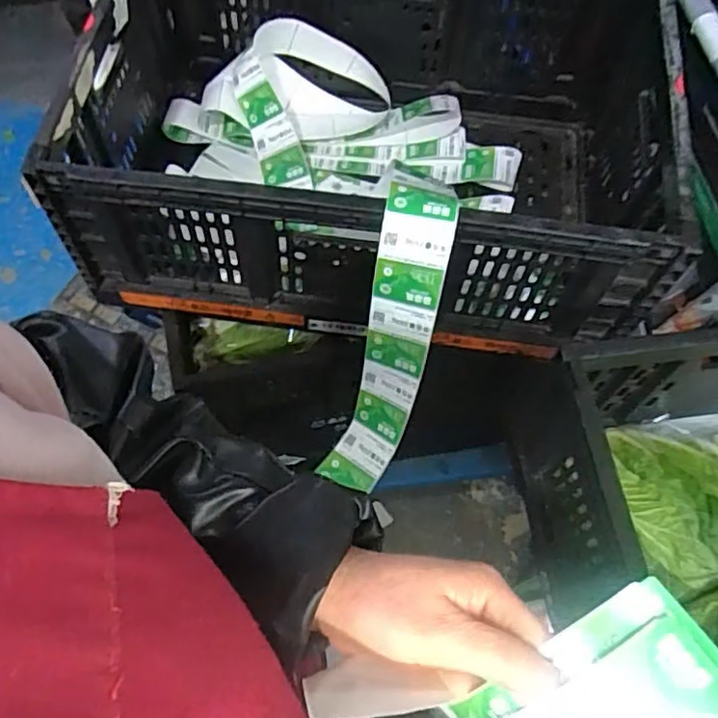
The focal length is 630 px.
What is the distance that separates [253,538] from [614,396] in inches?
18.20

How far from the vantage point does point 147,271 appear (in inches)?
27.29

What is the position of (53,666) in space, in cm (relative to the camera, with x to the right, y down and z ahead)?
(-9.0, 9.0, 17.5)

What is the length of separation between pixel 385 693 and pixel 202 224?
1.521ft

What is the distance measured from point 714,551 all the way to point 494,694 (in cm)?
40.5

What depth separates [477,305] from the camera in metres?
0.673

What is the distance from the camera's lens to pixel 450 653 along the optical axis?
0.880ft

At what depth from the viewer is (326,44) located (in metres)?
0.819

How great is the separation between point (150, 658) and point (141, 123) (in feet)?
2.369

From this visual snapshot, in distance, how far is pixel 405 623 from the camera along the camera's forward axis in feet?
0.902

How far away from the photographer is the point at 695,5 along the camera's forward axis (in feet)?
2.573

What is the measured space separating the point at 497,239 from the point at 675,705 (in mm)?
390

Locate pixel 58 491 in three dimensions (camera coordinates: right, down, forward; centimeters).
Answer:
(-10.2, 4.5, 20.4)

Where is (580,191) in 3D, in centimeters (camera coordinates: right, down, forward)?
(27.7, -21.0, 84.1)

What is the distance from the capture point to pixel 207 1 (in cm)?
79.2

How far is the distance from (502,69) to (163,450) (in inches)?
28.87

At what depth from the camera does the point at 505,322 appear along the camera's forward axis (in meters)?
0.699

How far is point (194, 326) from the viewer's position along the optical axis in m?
0.838
